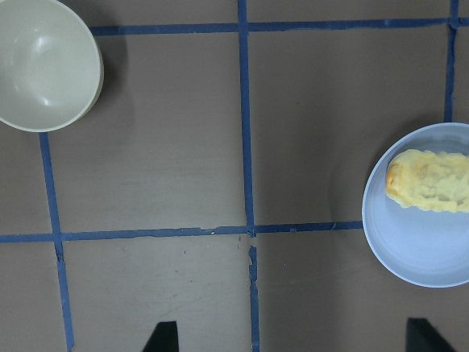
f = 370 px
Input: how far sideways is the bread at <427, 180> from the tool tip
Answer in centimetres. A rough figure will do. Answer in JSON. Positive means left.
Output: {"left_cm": -17}
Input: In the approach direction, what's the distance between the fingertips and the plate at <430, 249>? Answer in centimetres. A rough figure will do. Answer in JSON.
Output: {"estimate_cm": 31}
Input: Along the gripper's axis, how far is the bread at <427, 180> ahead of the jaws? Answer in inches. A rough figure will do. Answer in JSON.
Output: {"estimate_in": 10}
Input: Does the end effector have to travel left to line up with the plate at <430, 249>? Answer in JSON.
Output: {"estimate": false}
